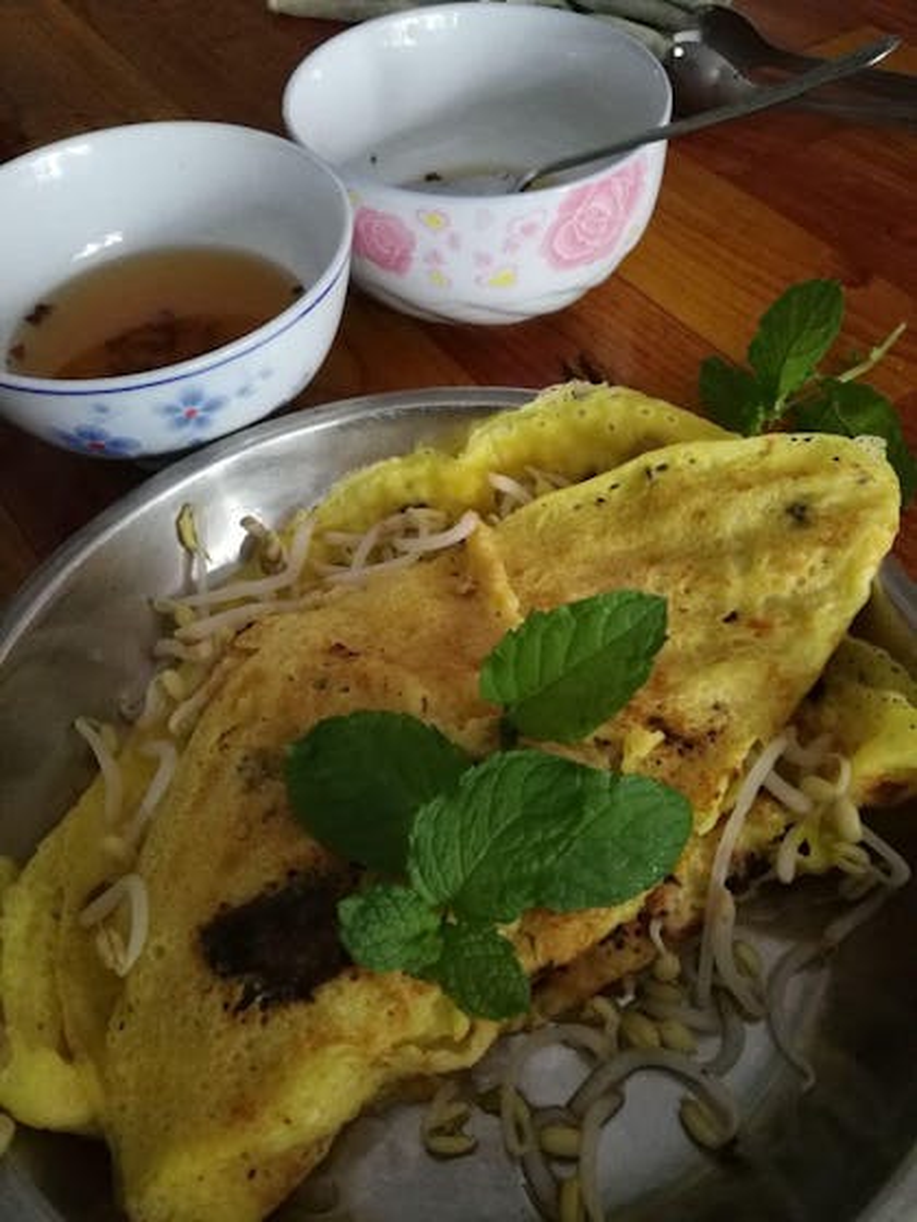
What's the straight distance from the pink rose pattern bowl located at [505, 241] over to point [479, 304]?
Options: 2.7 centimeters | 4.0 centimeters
2.7 centimeters
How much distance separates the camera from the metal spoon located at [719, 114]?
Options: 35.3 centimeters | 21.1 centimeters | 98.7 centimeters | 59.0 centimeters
59.0 centimeters
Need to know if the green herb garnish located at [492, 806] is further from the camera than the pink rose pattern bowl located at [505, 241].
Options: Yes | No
No
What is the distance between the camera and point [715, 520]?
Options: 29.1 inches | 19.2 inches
19.2 inches
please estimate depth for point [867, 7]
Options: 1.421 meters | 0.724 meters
0.724 meters
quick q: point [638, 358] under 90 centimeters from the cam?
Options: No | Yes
Yes
